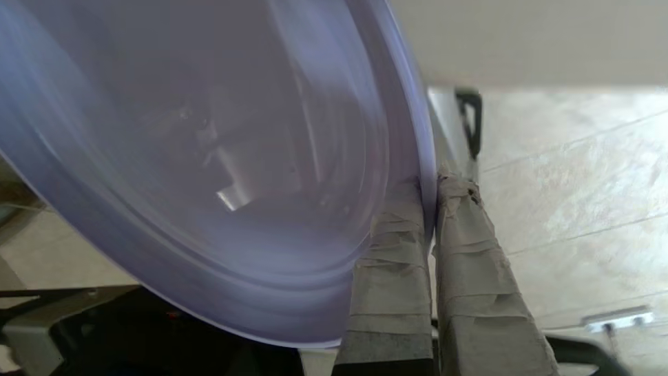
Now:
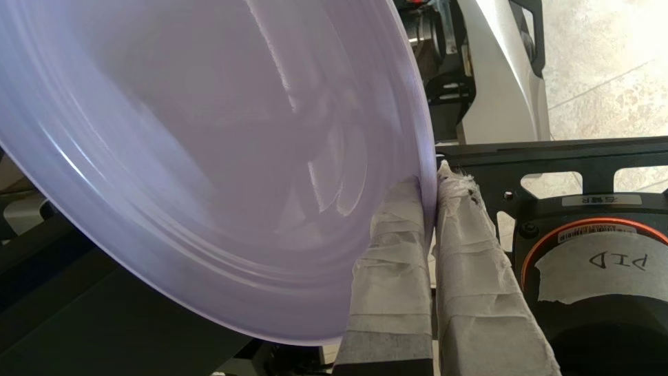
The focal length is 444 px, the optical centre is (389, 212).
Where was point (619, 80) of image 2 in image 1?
[534, 157]
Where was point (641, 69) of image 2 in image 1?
[554, 152]
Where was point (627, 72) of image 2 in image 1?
[543, 152]
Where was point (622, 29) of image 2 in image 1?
[542, 118]
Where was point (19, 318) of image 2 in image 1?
out of view
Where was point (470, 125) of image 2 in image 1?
hidden
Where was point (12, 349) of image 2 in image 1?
out of view
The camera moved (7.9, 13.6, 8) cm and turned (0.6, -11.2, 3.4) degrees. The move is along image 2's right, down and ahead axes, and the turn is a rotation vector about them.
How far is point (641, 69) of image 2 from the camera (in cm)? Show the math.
Same point in image 1: (554, 152)
Lens distortion: small
Corrected for the turn = (554, 152) rotated by (-0.6, 11.2, -3.4) degrees = (657, 138)
Parallax in y = 138 - 69 = 69 px
Pixels from centre = 138 - 212 = -74 px
Depth = (focal length * move down - pixels from centre * move ahead) / parallax = (444 * 13.6 - (-74) * 8) / 69 = (6038.4 - (-592)) / 69 = 6630.4 / 69 = 96.1 cm
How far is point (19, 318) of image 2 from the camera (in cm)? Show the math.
Same point in image 1: out of view, so can't triangulate
Estimated depth: about 23.4 cm
